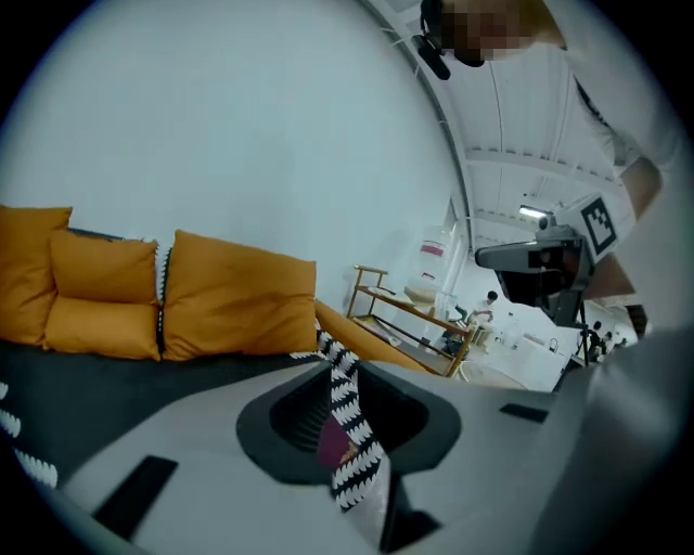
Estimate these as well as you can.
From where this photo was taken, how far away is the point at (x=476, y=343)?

300.7 cm.

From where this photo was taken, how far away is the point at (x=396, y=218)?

126.9 cm.

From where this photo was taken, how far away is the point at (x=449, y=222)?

307.6 cm.

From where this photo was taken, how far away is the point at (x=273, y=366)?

43.2 cm.

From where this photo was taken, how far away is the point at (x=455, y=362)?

57.5 cm.

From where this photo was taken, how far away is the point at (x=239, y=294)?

43.6 cm.

